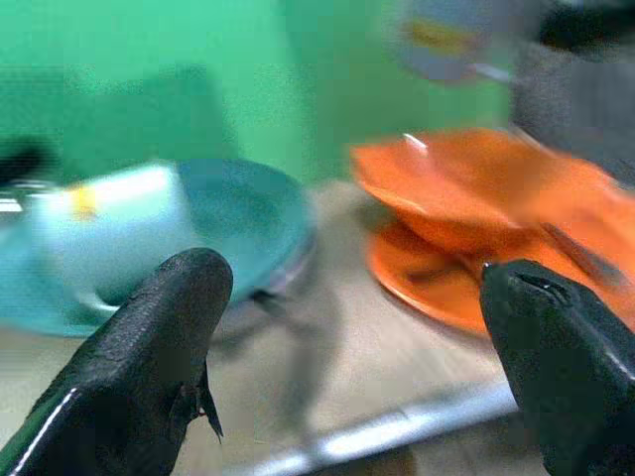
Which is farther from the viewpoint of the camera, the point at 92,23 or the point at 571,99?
the point at 571,99

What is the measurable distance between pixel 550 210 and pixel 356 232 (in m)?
0.166

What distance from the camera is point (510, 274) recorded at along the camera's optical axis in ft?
0.286

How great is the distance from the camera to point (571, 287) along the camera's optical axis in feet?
0.248

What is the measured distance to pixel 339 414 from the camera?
0.799 feet

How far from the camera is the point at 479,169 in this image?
1.226 ft

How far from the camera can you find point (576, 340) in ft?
0.219

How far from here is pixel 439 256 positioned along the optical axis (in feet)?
1.067

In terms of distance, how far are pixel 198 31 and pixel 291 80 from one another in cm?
9.9

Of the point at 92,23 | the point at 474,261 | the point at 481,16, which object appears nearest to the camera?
the point at 481,16

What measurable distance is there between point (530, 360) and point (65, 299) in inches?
9.45

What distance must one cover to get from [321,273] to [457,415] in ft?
0.540

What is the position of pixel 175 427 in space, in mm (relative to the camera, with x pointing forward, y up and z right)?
(71, -34, -26)

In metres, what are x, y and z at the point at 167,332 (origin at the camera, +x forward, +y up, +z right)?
(0.069, -0.016, -0.026)

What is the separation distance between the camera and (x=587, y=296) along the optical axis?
0.073 metres

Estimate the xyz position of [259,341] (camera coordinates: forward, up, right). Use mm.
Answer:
(307, -79, -46)

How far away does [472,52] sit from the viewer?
23.0cm

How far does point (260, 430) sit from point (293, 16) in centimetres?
36.2

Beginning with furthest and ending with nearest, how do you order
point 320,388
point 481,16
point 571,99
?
1. point 571,99
2. point 320,388
3. point 481,16

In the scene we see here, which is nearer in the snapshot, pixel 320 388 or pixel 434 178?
pixel 320 388

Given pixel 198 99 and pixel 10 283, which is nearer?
pixel 10 283

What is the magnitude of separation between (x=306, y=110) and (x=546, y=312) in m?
0.396

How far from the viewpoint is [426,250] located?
1.094ft
